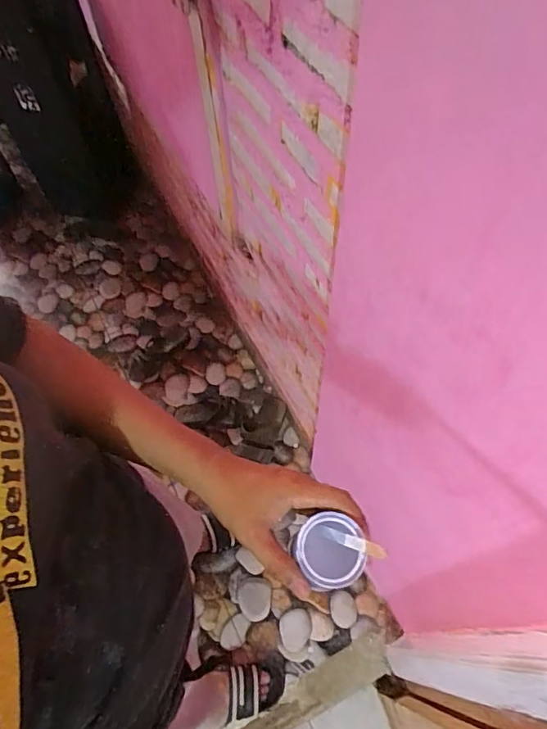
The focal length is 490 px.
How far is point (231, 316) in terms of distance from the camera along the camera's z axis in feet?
5.587

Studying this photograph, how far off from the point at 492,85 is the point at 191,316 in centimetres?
149.7

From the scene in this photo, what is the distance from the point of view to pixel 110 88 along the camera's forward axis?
5.615 ft

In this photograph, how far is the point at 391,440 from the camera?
2.512 ft

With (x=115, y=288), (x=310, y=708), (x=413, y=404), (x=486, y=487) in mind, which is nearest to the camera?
(x=486, y=487)

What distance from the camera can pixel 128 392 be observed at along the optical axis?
0.466 m

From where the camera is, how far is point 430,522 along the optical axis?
2.409 feet

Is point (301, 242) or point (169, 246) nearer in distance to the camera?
point (301, 242)

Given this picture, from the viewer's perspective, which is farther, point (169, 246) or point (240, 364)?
point (169, 246)

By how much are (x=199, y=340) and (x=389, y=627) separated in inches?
41.50

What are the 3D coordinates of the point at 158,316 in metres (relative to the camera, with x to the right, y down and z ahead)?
(-0.422, -0.176, 1.807)

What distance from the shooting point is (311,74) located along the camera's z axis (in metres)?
0.577

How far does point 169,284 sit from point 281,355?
2.483 feet

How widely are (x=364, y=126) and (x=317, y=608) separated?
1163mm

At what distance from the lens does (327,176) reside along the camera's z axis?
63.4cm

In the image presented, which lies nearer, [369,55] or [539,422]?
[539,422]

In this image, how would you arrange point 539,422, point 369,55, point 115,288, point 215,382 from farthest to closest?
point 115,288 > point 215,382 > point 369,55 > point 539,422

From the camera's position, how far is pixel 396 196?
1.696 ft

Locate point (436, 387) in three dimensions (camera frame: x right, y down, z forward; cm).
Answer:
(18.3, 2.6, 55.5)

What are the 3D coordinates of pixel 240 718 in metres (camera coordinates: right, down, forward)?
(-0.077, 0.821, 1.141)

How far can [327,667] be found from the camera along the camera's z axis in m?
1.243

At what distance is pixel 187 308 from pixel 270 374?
1.615 feet

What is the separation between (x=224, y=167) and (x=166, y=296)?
34.61 inches
